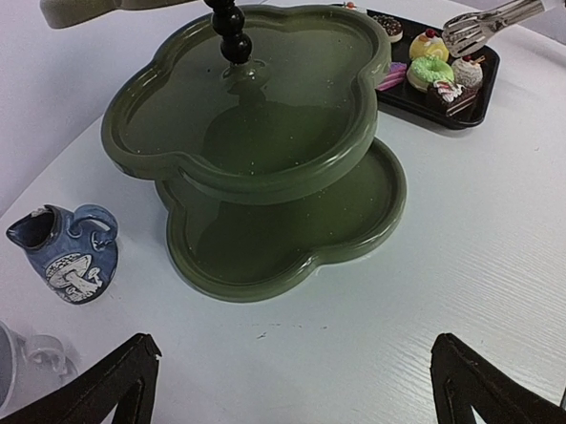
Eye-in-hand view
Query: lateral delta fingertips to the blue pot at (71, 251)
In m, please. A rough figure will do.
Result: left 0.21 meters
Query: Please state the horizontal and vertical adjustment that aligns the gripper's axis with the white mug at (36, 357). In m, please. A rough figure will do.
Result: left 0.20 meters; down 0.11 meters
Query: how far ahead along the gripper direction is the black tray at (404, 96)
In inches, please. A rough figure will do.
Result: about 14 inches
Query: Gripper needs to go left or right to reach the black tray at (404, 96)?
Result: right
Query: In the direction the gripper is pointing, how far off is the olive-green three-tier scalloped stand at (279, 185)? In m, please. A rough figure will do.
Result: about 0.10 meters
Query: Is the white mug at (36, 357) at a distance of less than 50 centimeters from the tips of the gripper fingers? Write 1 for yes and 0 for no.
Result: 1
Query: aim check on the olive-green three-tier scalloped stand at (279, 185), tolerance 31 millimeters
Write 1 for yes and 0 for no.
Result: 1
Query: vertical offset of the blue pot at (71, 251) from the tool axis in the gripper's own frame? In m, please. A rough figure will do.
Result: down 0.07 meters
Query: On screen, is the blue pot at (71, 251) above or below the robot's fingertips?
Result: above
